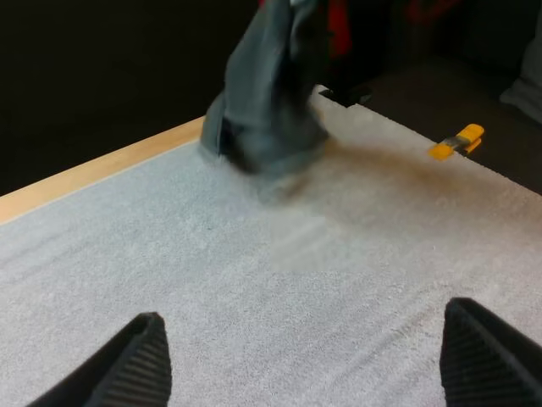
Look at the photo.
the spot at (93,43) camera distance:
1.030 meters.
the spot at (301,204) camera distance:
0.691 meters.
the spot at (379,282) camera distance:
0.581 meters.
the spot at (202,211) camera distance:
0.675 meters.
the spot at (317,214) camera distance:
0.676 meters.
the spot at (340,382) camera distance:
0.482 meters.
